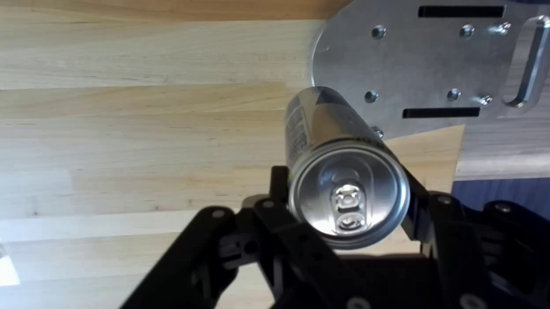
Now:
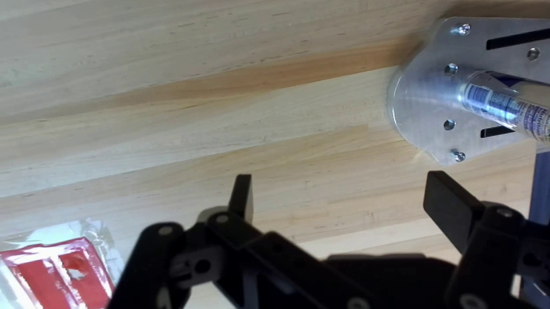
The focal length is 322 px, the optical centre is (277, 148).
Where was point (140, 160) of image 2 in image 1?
[13, 78]
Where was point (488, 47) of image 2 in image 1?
[420, 14]
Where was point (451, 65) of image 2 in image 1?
[379, 28]
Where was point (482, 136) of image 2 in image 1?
[404, 116]
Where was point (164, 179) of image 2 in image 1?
[42, 106]
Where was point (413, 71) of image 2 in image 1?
[337, 26]
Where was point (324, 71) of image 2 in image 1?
[241, 10]
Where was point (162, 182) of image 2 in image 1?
[39, 110]
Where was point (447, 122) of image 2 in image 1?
[368, 93]
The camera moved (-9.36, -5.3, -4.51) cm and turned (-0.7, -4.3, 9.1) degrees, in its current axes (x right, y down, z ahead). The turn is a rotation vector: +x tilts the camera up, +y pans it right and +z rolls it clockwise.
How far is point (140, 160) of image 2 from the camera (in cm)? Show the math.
Same point in image 1: (13, 78)
Lens distortion: small
With the camera's turn undone = (13, 78) rotated by (0.7, 4.3, -9.1) degrees = (43, 116)
Shift in x = 43 − 140 = -97 px
Pixels from centre = 43 − 277 = -234 px
Depth = (focal length × move right − pixels from centre × move ahead) / shift = (322 × (-9.36) − (-234) × (-4.51)) / (-97) = (-3013.92 − 1055.34) / (-97) = -4069.26 / (-97) = 42.0 cm
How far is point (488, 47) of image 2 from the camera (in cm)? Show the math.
Same point in image 1: (420, 14)
Lens distortion: small
With the camera's turn undone = (420, 14) rotated by (0.7, 4.3, -9.1) degrees = (426, -19)
Shift in y = -19 − 47 = -66 px
Pixels from centre = -19 − 148 = -167 px
Depth = (focal length × move down − pixels from centre × move ahead) / shift = (322 × (-5.3) − (-167) × (-4.51)) / (-66) = (-1706.6 − 753.17) / (-66) = -2459.77 / (-66) = 37.3 cm
